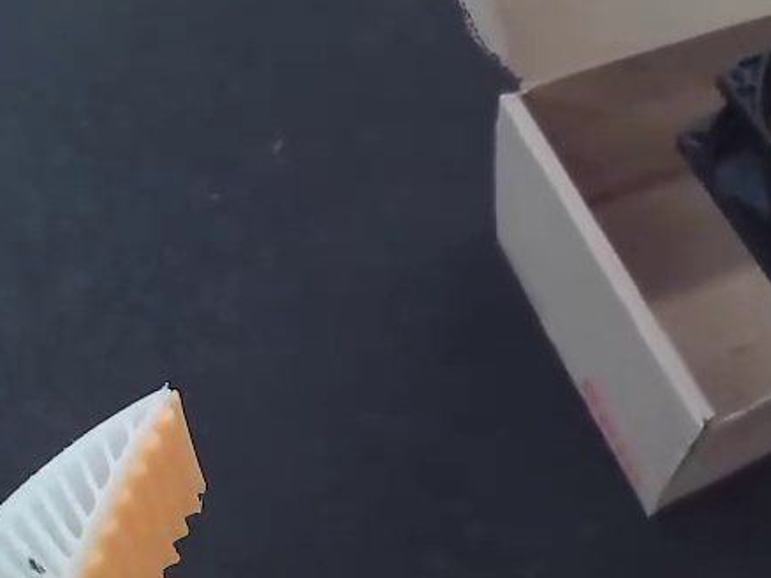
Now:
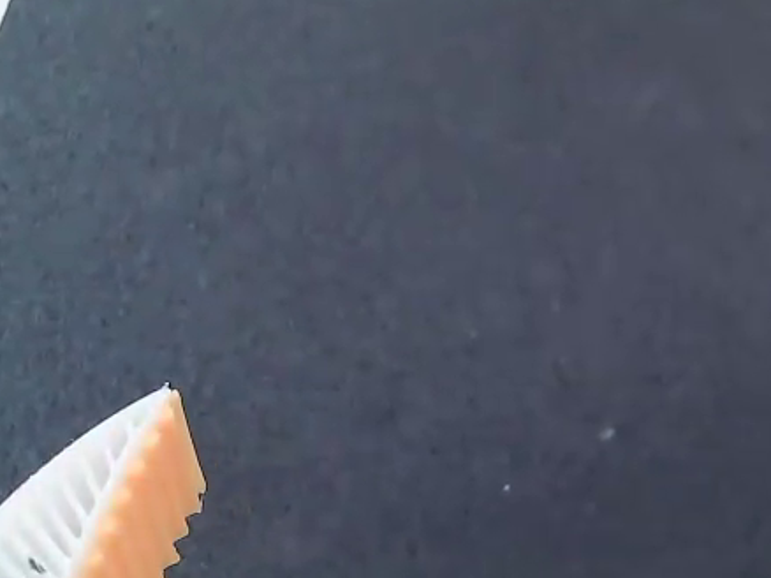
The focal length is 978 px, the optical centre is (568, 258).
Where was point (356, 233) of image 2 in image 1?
[91, 75]
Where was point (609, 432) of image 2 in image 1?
[279, 148]
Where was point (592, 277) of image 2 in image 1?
[253, 57]
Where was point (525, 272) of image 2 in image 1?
[207, 66]
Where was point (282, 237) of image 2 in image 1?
[42, 92]
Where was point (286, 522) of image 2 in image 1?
[70, 267]
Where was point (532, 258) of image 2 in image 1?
[210, 57]
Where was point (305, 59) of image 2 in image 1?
out of view
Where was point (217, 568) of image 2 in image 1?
[29, 315]
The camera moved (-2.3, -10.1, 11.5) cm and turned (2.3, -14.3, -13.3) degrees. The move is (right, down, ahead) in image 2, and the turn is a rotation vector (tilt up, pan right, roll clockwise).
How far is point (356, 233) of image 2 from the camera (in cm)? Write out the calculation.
Match in image 1: (91, 75)
Lens distortion: too large to triangulate
Estimated depth ≈ 34.5 cm
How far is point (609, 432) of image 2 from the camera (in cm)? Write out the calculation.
Match in image 1: (279, 148)
Lens distortion: too large to triangulate
Estimated depth ≈ 30.5 cm
